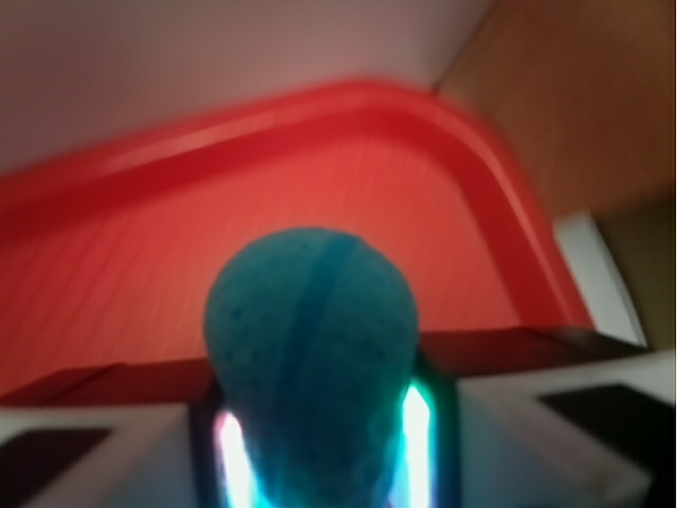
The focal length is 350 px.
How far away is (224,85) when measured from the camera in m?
0.105

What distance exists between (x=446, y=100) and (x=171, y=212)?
0.359ft

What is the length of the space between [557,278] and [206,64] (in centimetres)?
13.3

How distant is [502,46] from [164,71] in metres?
0.107

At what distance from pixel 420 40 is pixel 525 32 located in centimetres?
3.3

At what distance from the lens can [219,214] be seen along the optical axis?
12.3 centimetres

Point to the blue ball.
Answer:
(309, 350)

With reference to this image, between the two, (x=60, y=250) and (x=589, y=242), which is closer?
(x=60, y=250)

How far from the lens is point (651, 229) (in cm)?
12.6

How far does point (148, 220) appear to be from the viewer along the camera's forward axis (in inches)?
4.68

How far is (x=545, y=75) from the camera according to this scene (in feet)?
0.336

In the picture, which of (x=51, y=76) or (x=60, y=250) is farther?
(x=60, y=250)

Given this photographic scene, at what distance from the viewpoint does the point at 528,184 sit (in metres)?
0.124

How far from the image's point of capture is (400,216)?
0.435 feet

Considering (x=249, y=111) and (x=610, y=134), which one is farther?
(x=249, y=111)

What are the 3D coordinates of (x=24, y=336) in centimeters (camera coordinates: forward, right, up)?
(10.6, -9.7, -2.5)

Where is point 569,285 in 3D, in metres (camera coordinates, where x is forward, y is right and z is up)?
(0.118, 0.087, -0.009)

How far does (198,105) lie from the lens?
0.358 feet
